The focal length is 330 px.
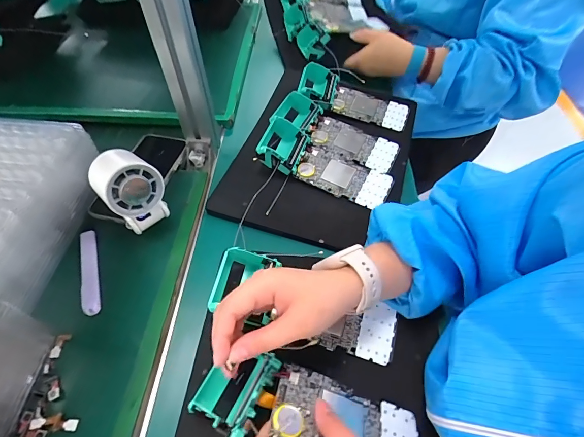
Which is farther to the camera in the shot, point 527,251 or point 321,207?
point 321,207

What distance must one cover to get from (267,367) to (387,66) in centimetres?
57.7

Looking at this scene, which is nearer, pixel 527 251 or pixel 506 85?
pixel 527 251

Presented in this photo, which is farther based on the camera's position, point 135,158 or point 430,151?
point 430,151

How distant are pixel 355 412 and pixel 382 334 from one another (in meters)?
0.08

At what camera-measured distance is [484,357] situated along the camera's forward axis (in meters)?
0.26

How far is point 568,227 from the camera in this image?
0.24 meters

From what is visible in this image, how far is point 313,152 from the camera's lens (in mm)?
493

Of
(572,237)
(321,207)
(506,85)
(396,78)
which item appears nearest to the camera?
(572,237)

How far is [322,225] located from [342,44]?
0.38 meters

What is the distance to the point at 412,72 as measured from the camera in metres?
0.60

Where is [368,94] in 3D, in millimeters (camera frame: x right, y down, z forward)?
(135, -221, 592)

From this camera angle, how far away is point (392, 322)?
1.150ft

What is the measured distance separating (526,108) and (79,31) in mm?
920

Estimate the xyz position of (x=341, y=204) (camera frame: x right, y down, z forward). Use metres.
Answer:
(0.067, -0.020, 0.450)

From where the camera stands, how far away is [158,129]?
1.894 ft

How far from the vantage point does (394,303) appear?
350 millimetres

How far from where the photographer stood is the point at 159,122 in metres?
0.56

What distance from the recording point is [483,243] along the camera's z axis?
0.33 m

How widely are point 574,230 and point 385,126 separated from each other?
354mm

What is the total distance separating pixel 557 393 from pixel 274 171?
36.6cm

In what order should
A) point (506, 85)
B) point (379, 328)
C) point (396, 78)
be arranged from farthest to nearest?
point (396, 78), point (506, 85), point (379, 328)

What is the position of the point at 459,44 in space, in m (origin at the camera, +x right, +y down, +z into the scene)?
(0.270, -0.280, 0.538)
